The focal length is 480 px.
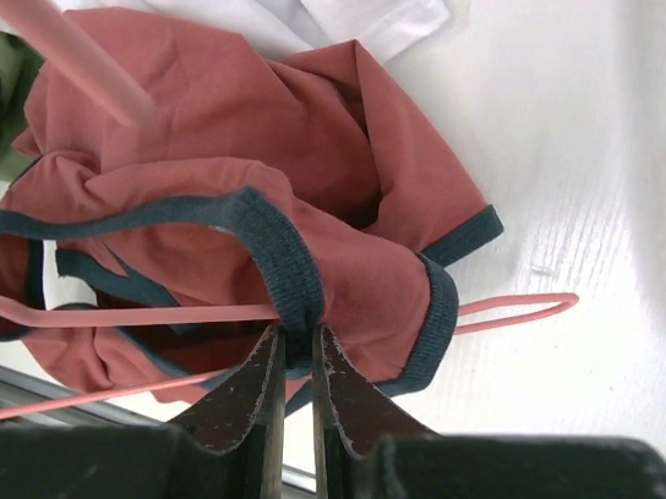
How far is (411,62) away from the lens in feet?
0.973

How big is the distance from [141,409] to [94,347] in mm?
71

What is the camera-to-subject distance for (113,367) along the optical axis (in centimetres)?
33.1

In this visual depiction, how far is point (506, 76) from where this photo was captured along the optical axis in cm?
28.5

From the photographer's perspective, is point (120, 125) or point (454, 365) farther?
point (454, 365)

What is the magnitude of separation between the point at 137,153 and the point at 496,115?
0.202 metres

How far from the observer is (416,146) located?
241 millimetres

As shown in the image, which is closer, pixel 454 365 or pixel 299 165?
pixel 299 165

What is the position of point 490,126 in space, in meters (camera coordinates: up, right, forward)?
(0.072, 0.093, 0.290)

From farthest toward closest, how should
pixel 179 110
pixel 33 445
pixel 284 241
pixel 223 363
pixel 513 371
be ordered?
pixel 513 371
pixel 223 363
pixel 179 110
pixel 284 241
pixel 33 445

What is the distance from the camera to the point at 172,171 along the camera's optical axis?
216mm

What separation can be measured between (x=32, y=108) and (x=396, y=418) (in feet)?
1.091

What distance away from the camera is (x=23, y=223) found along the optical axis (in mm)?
257

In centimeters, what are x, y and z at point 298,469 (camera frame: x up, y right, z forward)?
(-5.3, -0.8, 11.4)

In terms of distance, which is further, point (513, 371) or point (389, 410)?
point (513, 371)

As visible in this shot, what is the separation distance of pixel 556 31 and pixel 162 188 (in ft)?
0.765

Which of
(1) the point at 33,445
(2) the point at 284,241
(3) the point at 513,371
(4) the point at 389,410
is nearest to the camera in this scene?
(1) the point at 33,445

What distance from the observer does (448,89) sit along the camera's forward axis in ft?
0.962

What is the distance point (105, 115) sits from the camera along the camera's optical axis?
0.251 meters

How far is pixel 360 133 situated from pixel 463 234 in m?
0.073

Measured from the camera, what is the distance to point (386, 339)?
177 millimetres

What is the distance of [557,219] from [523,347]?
3.13 inches

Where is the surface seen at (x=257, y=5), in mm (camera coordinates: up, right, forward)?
(136, -42, 269)
